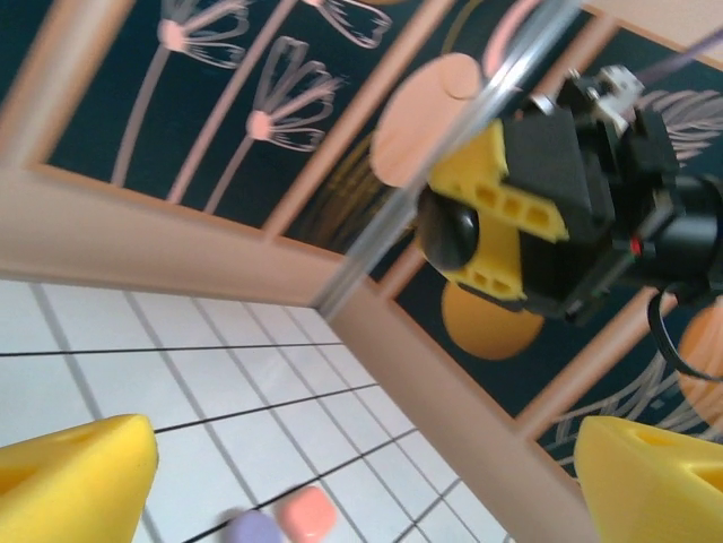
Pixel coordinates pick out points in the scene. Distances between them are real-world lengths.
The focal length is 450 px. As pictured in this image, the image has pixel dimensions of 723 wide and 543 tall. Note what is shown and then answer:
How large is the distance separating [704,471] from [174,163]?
21.09 inches

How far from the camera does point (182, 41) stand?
1.394 feet

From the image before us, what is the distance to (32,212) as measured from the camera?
0.437 metres

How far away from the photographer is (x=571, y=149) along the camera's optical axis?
0.192 m

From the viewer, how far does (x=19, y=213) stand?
0.430m

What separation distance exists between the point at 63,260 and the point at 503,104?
0.735m

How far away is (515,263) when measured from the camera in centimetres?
24.6

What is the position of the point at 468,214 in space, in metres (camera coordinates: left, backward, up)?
(-0.050, -0.206, 0.028)

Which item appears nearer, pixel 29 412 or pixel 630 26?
pixel 29 412

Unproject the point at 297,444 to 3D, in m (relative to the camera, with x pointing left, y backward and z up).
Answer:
(0.071, -0.514, -0.196)

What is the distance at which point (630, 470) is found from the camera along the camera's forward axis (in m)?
0.074

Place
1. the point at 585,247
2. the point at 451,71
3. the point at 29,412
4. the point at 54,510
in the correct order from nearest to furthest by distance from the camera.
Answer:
the point at 54,510 < the point at 585,247 < the point at 29,412 < the point at 451,71

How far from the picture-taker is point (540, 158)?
190mm

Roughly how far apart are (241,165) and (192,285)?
0.657 feet

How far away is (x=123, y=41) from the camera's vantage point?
0.393 meters

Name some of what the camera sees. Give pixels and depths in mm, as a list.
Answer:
- coral-pink case (305, 515): 406 mm
- lilac case (254, 527): 360 mm

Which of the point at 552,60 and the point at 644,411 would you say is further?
the point at 552,60

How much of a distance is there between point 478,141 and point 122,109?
37.8cm
